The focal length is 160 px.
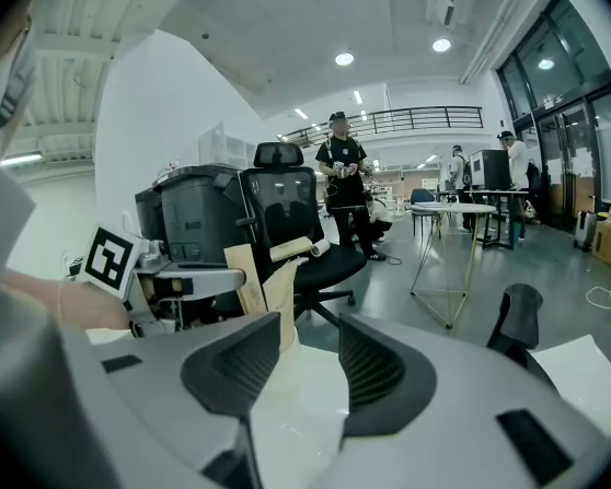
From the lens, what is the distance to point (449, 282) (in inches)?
42.90

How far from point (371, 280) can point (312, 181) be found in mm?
991

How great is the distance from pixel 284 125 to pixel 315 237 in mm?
6964

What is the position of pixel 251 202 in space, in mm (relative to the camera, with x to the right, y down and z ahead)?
(-349, -265, 1009)

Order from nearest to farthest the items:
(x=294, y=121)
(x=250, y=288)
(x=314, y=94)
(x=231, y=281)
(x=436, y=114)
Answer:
(x=231, y=281), (x=250, y=288), (x=436, y=114), (x=314, y=94), (x=294, y=121)

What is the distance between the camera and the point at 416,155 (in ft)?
14.17

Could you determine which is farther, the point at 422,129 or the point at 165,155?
the point at 422,129

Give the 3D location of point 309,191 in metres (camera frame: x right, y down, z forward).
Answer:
(0.026, -0.371, 1.123)

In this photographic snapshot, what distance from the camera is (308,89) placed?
440.1cm

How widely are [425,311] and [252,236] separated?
1.14 m

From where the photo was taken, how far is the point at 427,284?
1.15 m

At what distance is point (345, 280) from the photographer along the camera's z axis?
146.9cm

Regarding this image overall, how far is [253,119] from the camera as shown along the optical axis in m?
2.73

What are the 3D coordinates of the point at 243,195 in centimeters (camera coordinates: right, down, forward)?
(-40.6, -31.9, 101.2)

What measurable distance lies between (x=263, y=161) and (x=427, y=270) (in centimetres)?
170.6

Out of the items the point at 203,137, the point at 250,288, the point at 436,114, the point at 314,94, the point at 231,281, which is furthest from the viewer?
the point at 314,94

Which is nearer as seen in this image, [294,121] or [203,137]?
[203,137]

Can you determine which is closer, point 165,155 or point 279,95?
point 165,155

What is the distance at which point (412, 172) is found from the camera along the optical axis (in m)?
4.67

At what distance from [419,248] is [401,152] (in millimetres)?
4211

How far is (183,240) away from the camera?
34.43 inches

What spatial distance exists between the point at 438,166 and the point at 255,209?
247.95 inches

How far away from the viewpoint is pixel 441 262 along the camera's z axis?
144.8 cm
